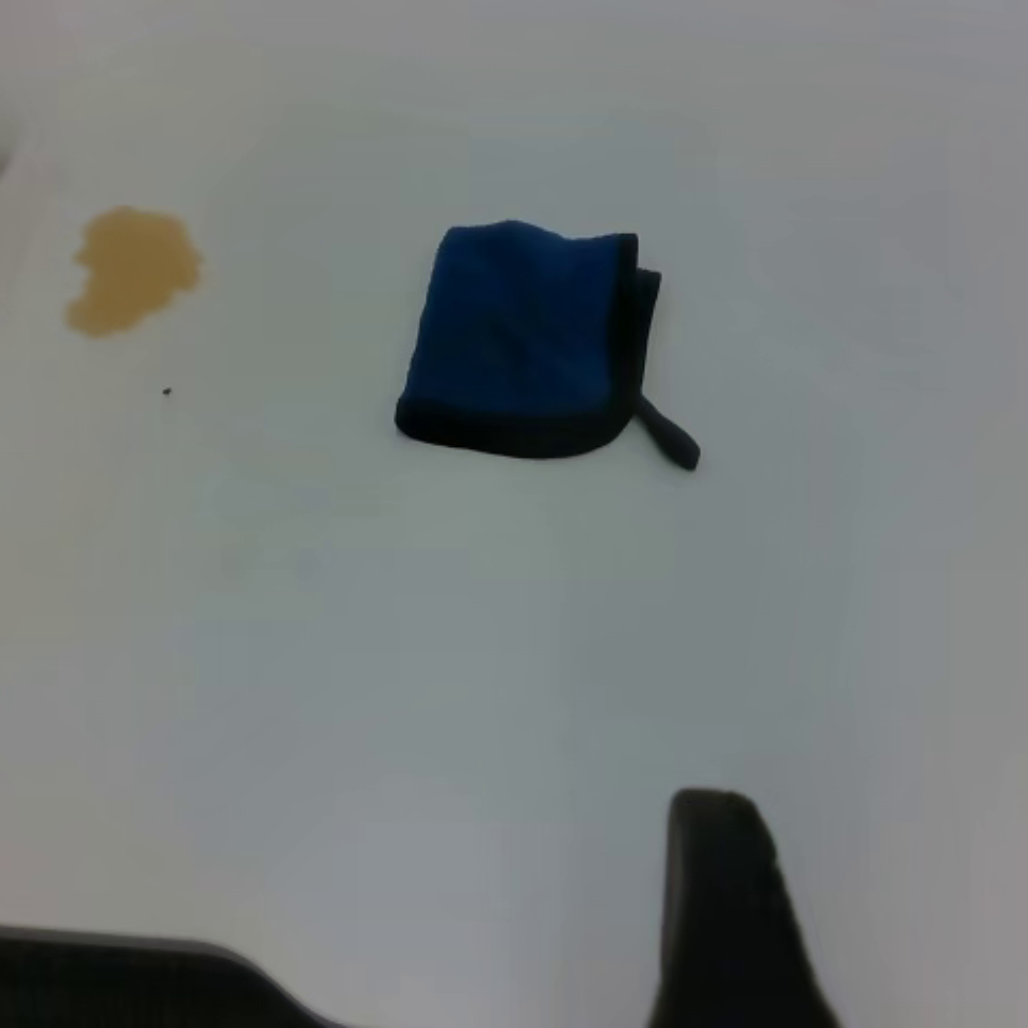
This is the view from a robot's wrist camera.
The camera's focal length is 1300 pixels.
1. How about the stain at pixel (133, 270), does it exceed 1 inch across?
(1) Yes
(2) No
(1) Yes
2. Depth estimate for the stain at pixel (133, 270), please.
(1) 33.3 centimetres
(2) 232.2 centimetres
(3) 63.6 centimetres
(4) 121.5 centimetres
(3) 63.6 centimetres
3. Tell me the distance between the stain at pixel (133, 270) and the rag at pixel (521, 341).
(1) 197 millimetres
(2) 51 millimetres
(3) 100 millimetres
(1) 197 millimetres
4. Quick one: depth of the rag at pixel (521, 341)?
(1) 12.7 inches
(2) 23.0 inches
(2) 23.0 inches
